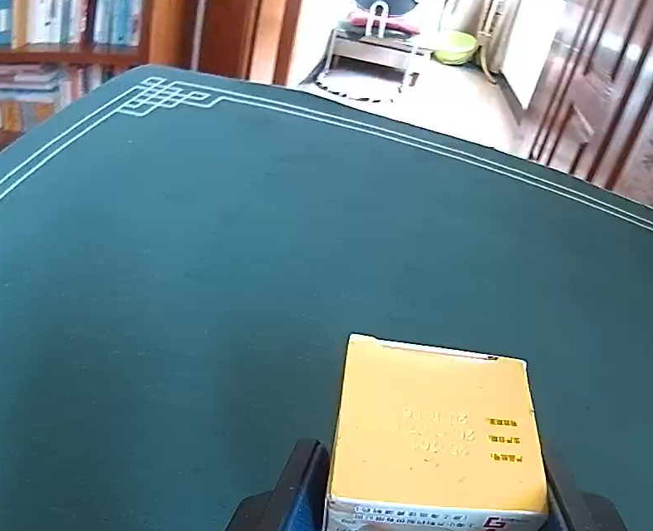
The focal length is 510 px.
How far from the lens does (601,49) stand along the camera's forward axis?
0.713 meters

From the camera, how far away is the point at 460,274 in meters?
0.272

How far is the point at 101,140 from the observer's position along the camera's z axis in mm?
337

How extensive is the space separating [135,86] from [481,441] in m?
0.424

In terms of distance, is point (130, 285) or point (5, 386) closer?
point (5, 386)

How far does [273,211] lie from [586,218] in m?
0.228

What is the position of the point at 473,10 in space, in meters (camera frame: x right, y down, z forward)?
(1.174, -2.272, 3.955)

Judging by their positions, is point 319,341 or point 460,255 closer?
point 319,341

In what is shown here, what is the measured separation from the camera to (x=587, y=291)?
0.908ft

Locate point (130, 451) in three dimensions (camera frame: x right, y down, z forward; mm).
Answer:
(-75, 66, 171)

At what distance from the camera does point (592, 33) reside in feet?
2.523

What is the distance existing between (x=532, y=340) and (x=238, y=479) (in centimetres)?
15.9

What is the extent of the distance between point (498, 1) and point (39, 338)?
14.599 ft

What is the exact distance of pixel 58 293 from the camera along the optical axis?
22.5 centimetres

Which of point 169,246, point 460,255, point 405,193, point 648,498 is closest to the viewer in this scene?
point 648,498

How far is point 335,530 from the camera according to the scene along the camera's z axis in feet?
0.308

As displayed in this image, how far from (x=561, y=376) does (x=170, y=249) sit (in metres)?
0.206

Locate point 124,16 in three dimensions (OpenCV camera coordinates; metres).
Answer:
(-0.477, -0.564, 0.996)

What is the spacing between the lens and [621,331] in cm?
25.3

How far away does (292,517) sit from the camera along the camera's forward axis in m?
0.088

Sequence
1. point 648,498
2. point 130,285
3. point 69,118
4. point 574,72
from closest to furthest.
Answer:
point 648,498
point 130,285
point 69,118
point 574,72

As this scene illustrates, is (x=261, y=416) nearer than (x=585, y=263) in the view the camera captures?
Yes

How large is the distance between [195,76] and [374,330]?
0.323 metres
